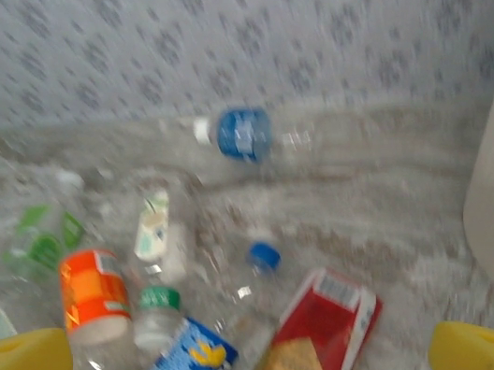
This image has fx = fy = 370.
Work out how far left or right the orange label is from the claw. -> Left: 144 mm
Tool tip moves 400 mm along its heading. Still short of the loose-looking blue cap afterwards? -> Nope
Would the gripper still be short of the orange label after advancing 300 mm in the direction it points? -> Nope
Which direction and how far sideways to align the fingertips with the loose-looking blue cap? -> Right: 17 mm
